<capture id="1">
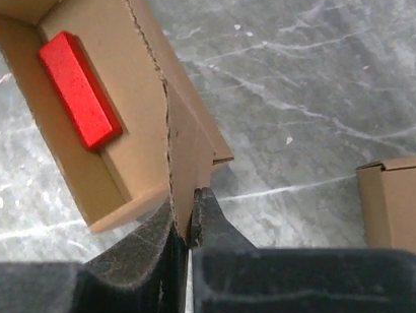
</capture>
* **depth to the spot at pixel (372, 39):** 11 inches
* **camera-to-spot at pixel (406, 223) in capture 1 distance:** 8 inches
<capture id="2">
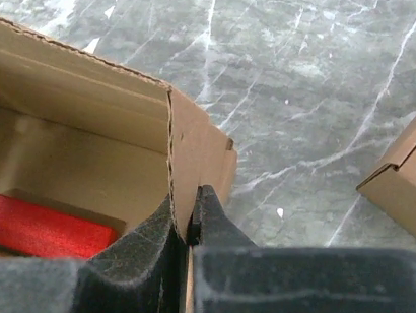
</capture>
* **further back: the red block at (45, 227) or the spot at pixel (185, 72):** the spot at pixel (185, 72)
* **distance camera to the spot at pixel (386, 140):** 10 inches
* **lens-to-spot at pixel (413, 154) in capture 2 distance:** 8 inches
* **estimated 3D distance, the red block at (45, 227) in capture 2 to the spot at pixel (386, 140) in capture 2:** 9 inches
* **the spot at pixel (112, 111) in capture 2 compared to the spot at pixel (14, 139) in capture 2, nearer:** the spot at pixel (112, 111) in capture 2
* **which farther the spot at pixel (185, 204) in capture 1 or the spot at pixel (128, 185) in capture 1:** the spot at pixel (128, 185) in capture 1
